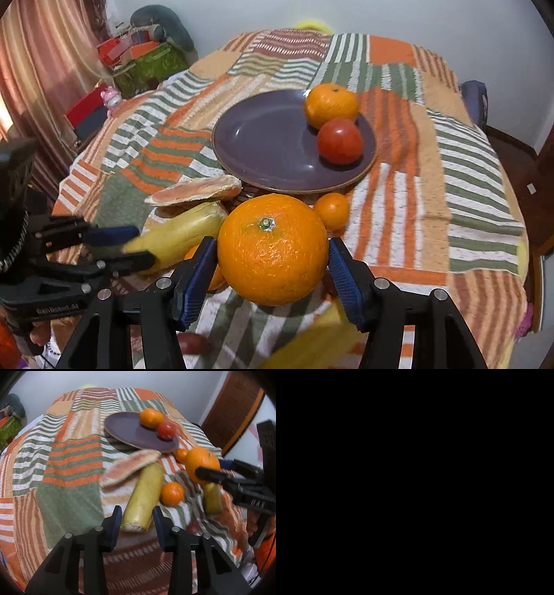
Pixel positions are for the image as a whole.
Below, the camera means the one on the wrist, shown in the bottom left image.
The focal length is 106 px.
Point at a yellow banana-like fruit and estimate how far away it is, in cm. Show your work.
Location: (144, 497)
Endpoints: (132, 494), (157, 503)
Span in pixels = sqrt((157 - 132)^2 + (503 - 494)^2) = 27 px
Real span: about 3.4 cm
Depth = focal length * real span / span in pixels = 106 * 3.4 / 27 = 13.3 cm
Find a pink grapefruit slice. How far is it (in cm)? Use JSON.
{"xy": [131, 466], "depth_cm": 15.6}
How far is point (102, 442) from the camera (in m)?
0.197
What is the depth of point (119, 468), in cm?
15.2
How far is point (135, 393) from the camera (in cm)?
41.0
